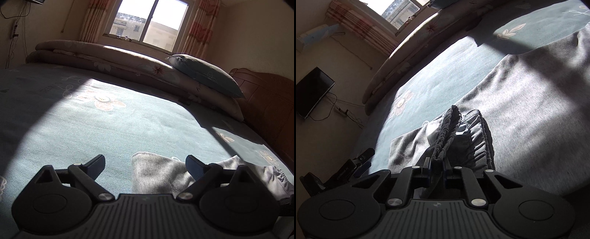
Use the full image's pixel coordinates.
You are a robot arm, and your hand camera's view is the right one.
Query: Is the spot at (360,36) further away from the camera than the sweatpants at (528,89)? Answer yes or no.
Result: Yes
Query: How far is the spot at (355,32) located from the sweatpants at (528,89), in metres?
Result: Around 2.921m
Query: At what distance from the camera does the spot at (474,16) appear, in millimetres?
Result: Around 699mm
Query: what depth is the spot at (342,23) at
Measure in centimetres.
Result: Around 171.0cm
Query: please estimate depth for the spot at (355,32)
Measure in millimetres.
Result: Around 1913mm
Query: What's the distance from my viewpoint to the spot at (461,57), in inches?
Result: Around 18.5in
